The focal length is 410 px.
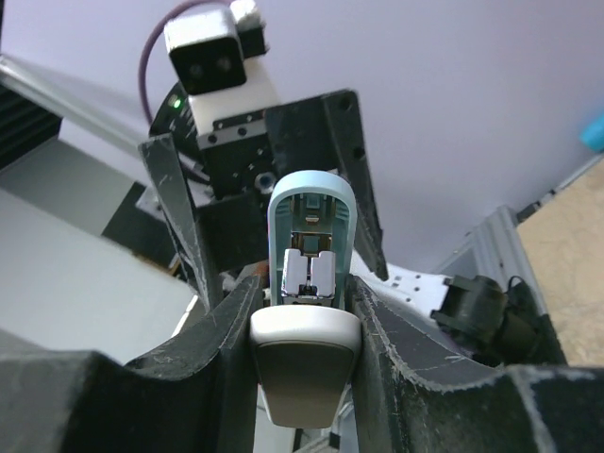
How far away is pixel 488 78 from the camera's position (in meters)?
0.63

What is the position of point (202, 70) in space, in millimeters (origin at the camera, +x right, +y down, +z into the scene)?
(-60, -95, 250)

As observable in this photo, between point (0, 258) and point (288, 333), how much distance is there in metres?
3.08

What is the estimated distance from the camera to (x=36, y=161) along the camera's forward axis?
3.23 meters

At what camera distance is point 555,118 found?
647mm

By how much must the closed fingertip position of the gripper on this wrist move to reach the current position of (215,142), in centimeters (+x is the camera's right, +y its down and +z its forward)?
(-5.7, -8.2, 12.0)

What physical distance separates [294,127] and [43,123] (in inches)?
147.75

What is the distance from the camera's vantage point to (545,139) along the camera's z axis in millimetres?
669

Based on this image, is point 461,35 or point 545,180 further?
point 545,180

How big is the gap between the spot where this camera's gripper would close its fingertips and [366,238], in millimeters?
97

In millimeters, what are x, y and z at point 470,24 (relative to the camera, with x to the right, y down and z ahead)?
(244, -293, 587)

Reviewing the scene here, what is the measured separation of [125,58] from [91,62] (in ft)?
0.22

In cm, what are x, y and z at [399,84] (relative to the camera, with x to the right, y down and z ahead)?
(15.7, -22.8, 65.6)

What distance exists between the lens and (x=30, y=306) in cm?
243.5

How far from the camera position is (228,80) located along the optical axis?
10.32 inches

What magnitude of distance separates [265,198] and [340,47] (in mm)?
446

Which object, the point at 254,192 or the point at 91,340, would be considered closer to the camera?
the point at 254,192

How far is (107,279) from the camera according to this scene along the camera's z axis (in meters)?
2.77

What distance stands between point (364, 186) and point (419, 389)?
0.22 meters

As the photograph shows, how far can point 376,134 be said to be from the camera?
715mm

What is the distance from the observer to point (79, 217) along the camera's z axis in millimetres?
3068

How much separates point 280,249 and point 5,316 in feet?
9.21

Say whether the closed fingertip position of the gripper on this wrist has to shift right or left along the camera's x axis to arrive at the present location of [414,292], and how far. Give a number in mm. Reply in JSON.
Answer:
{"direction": "right", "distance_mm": 148}

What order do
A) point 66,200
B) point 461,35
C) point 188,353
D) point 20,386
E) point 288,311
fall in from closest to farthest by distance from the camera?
1. point 20,386
2. point 188,353
3. point 288,311
4. point 461,35
5. point 66,200

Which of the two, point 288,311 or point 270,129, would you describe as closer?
point 288,311

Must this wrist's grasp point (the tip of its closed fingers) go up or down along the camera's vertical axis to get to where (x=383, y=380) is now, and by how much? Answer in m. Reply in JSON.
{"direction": "up", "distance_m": 0.016}

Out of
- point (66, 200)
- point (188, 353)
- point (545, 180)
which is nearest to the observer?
point (188, 353)
